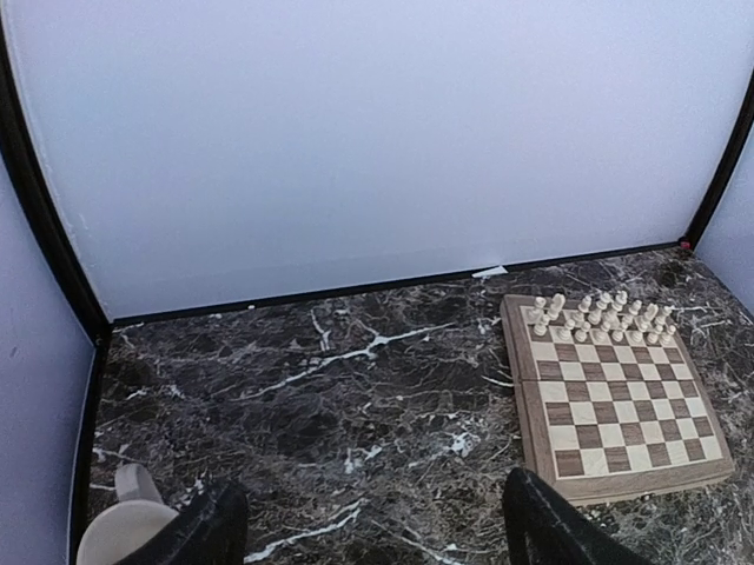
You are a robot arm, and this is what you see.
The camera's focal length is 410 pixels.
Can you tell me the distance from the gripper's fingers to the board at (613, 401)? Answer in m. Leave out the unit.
0.426
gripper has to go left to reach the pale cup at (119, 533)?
yes
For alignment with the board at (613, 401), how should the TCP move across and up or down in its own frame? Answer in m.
right by 0.283, down by 0.200
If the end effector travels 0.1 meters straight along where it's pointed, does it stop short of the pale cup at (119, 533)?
no
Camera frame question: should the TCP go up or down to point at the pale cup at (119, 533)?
down
